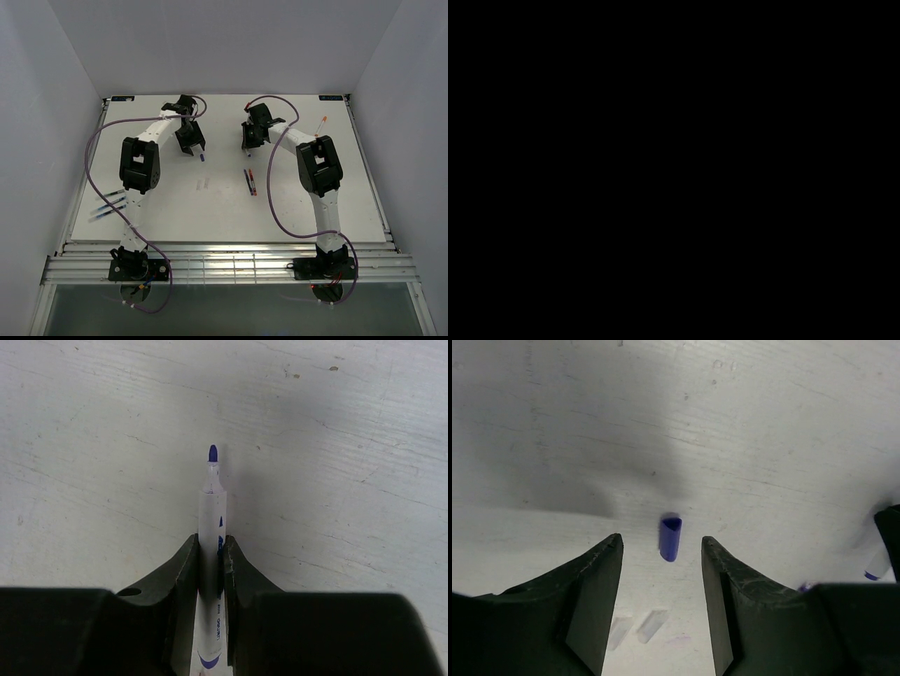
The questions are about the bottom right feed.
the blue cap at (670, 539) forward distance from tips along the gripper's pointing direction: 13 mm
